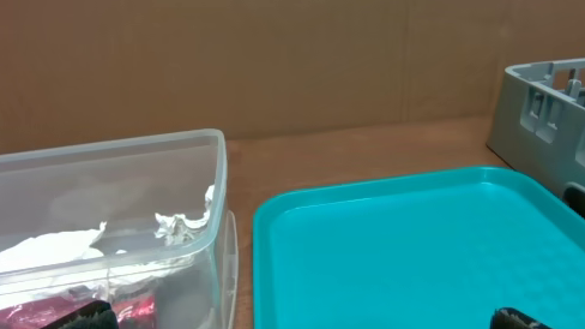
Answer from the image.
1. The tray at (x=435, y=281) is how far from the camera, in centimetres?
31.5 cm
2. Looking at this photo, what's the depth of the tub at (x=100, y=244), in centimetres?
38.7 cm
